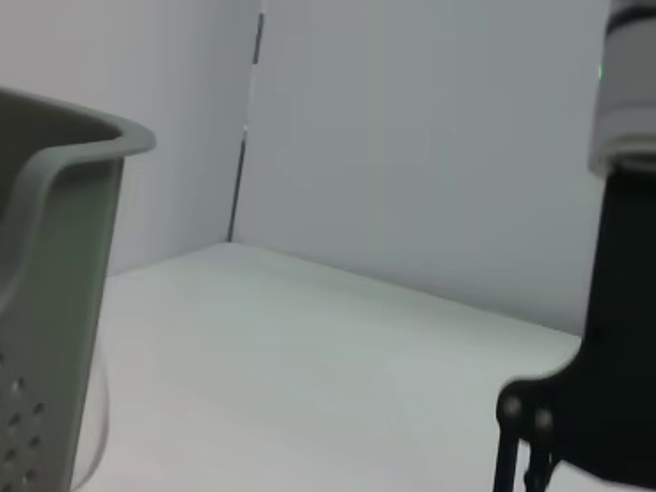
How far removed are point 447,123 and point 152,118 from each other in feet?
0.83

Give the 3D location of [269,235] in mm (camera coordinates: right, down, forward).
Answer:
(-54, -10, 998)

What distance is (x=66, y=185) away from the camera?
0.930 ft

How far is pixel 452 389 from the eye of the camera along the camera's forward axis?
2.379 ft

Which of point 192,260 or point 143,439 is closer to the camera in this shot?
point 143,439

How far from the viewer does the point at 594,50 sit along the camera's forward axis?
2.864 feet

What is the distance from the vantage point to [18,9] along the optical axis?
669 mm

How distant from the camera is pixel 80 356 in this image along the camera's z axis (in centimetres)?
31.7

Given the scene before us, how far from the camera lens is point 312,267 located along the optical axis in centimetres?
96.7

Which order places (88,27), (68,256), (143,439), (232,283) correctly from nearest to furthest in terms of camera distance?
(68,256) < (143,439) < (88,27) < (232,283)

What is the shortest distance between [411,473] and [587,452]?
28.2 centimetres

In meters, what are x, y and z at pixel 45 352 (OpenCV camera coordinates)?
(-0.077, 0.029, 0.298)

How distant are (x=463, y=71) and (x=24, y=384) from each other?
674 mm

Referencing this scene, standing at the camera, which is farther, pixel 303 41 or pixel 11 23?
pixel 303 41

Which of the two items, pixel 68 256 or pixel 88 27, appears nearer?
pixel 68 256

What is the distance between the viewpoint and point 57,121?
0.35 metres

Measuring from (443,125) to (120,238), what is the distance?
0.29m

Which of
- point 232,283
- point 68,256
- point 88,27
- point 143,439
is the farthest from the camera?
point 232,283

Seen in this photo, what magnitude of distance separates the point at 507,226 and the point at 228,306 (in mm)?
258

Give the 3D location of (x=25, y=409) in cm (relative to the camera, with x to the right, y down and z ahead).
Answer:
(-8.1, 4.4, 29.6)

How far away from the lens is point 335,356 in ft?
2.46

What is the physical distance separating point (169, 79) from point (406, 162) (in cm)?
22.1

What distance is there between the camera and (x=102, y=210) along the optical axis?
0.31 meters
